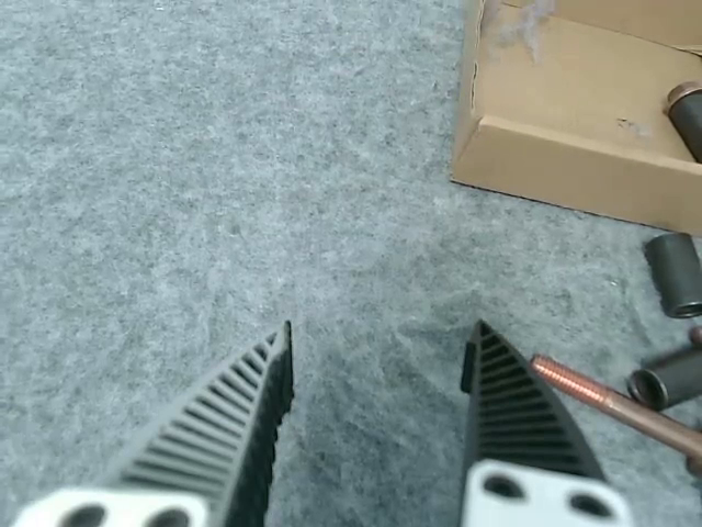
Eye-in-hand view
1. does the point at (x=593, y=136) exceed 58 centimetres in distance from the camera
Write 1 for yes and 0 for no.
0
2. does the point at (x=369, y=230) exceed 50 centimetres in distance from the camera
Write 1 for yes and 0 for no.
0
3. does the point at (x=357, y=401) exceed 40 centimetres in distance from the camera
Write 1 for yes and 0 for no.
0
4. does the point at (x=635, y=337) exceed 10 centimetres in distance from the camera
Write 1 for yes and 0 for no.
1
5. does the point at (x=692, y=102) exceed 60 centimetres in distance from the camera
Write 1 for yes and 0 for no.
0
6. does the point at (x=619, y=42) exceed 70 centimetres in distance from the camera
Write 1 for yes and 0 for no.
0
